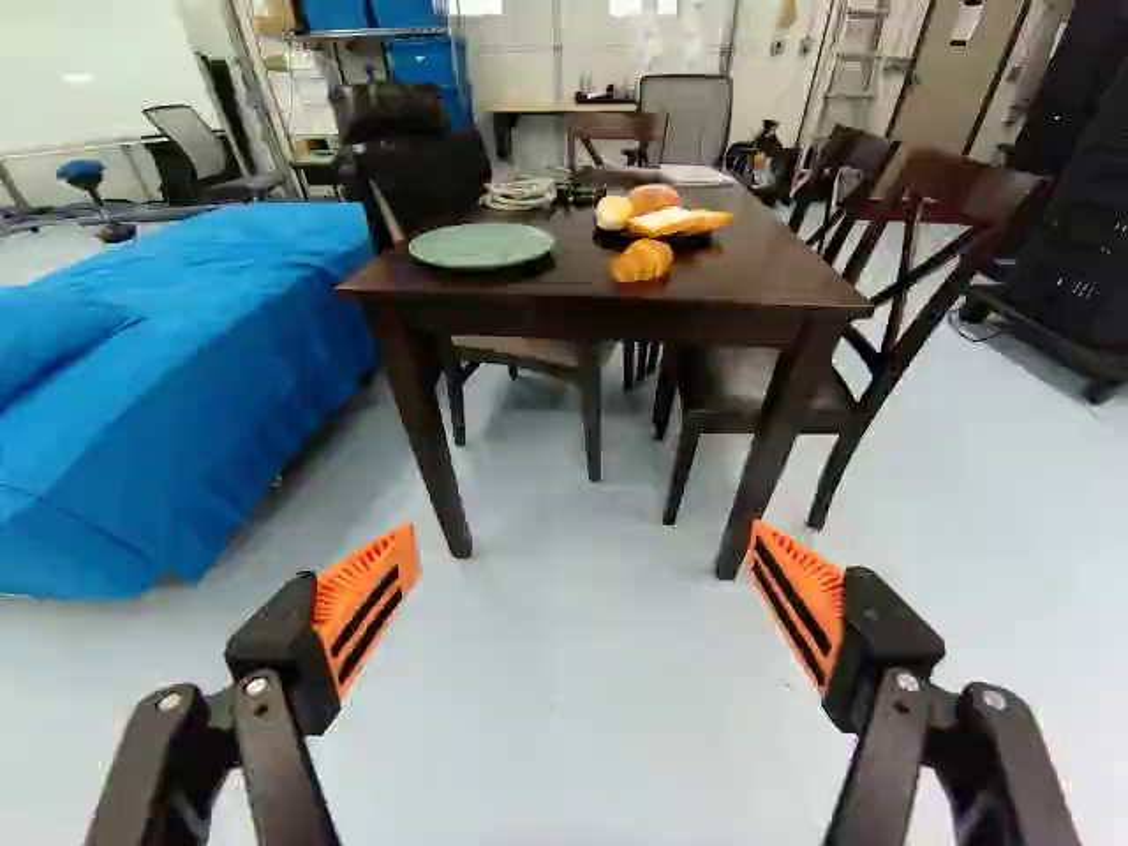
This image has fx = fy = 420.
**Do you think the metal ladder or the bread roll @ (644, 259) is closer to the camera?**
the bread roll

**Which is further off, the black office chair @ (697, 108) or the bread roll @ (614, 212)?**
the black office chair

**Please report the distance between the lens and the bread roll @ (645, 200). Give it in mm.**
884 mm

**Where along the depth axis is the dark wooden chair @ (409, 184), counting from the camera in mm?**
1037 mm

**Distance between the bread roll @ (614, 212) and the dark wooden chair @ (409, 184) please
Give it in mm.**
566 mm

